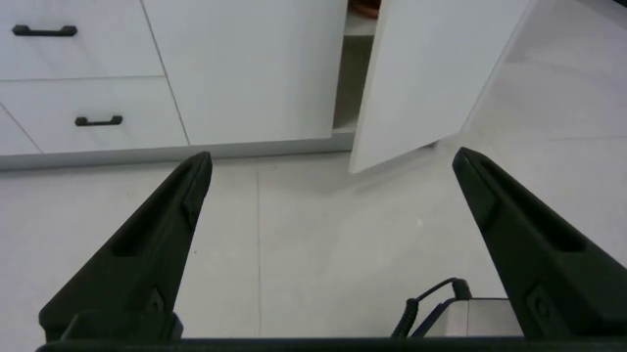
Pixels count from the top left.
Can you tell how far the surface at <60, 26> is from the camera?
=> 61.0 cm
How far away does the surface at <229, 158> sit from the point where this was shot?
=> 98.1 cm
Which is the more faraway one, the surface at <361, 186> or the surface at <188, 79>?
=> The surface at <361, 186>
